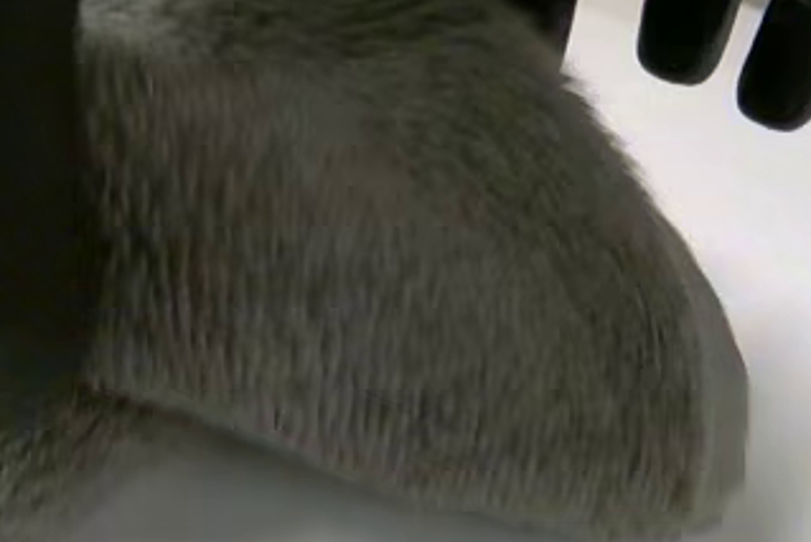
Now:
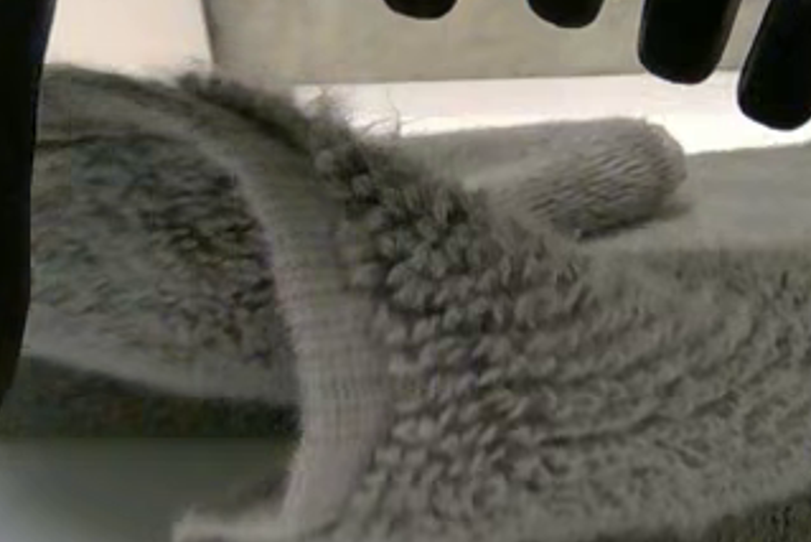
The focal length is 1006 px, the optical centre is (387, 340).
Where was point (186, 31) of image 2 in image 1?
out of view
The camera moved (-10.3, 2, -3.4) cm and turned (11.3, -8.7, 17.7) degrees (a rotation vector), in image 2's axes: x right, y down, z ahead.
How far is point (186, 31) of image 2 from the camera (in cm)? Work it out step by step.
In image 1: out of view, so can't triangulate
Estimated depth ≈ 92.9 cm
